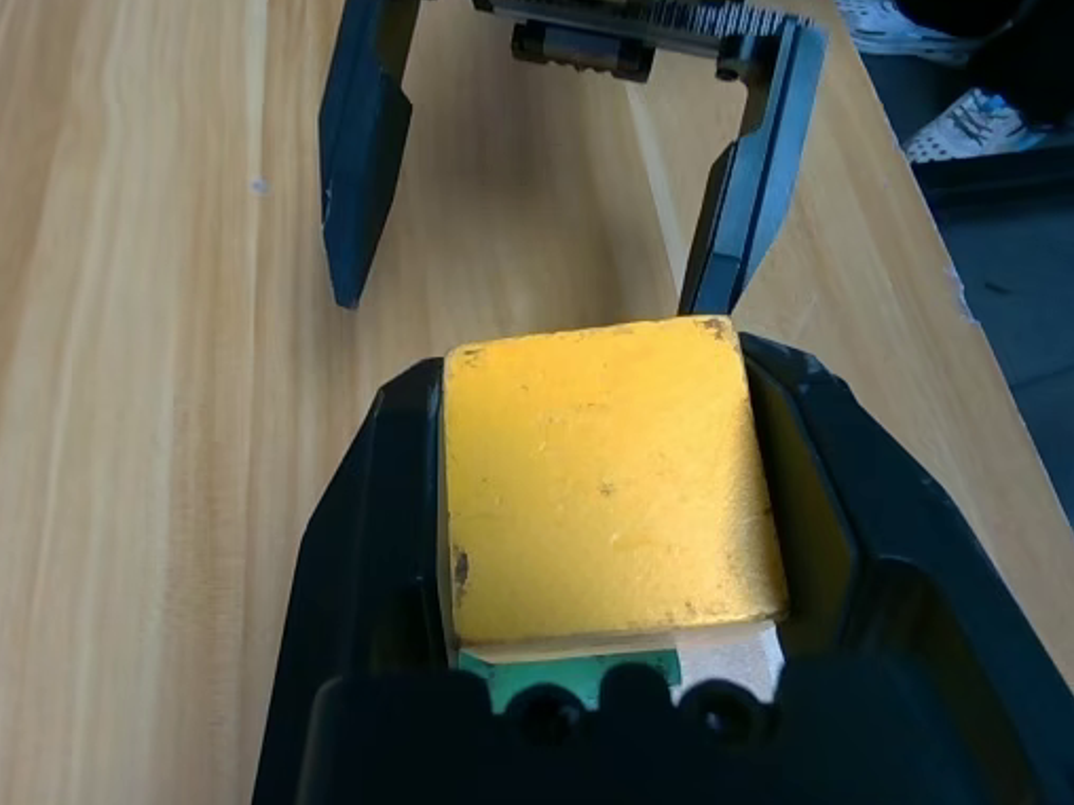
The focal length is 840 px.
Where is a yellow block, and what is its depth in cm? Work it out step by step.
Location: (612, 478)
Edge pixels: (585, 330), (621, 634)
Size in the image = √((621 − 585)² + (634 − 330)²) = 306 px
Real size ≈ 4.1 cm
Depth = focal length × real size ÷ size in the image = 840 × 4.1 ÷ 306 = 11.3 cm
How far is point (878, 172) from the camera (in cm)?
29.1
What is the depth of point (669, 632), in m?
0.102
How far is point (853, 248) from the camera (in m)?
0.277
